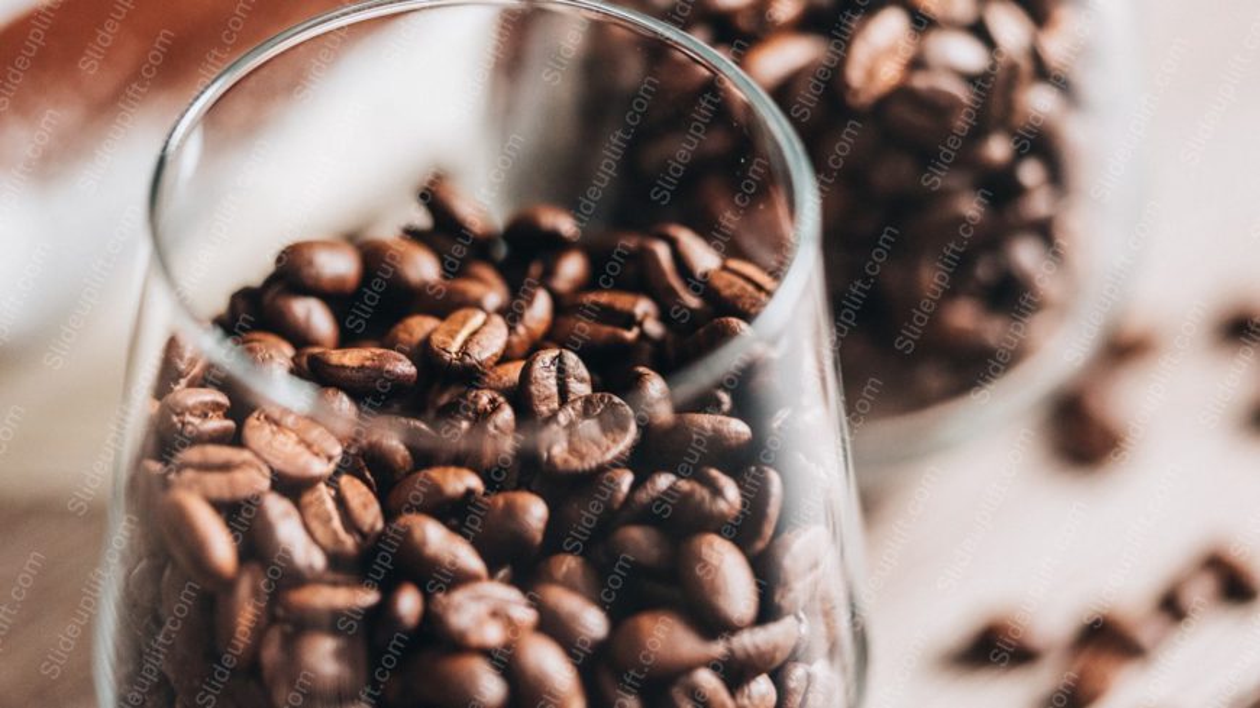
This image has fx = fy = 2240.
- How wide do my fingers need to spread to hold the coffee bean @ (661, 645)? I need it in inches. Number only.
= 0.3
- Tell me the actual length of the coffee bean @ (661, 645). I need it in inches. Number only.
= 0.5
